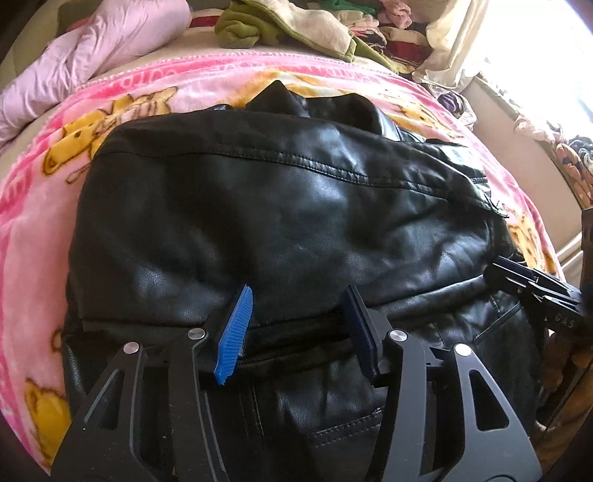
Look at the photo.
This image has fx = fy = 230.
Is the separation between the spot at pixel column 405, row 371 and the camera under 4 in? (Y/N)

Y

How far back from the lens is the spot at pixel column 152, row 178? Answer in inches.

roughly 4.3 in

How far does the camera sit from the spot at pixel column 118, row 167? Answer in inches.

roughly 4.2 in

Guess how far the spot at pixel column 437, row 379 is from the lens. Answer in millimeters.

roughly 61 mm

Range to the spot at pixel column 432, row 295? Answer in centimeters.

roughly 14.4 cm

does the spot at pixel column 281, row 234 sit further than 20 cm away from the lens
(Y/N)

N

